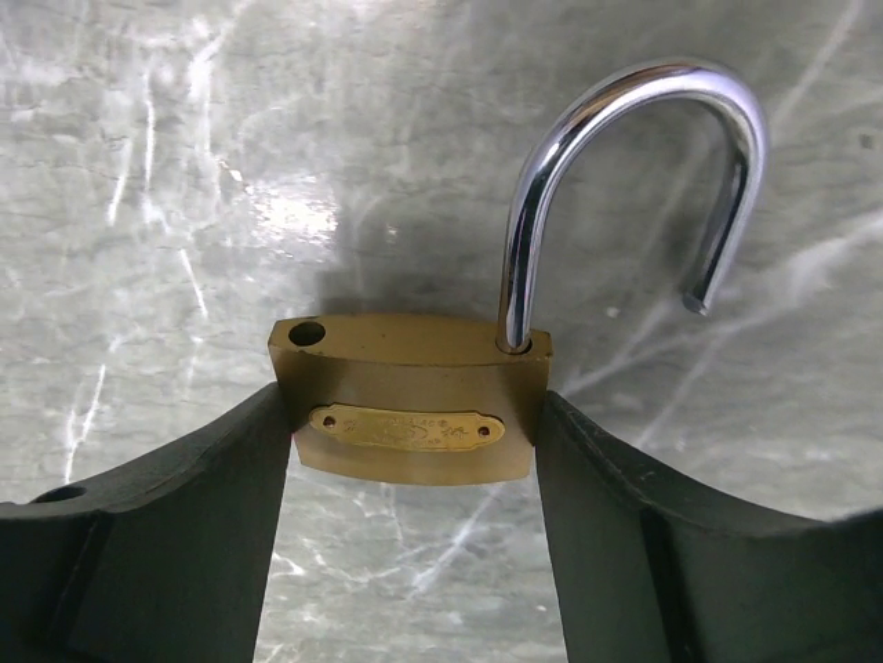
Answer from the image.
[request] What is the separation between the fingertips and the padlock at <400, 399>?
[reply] roughly 0.7 inches
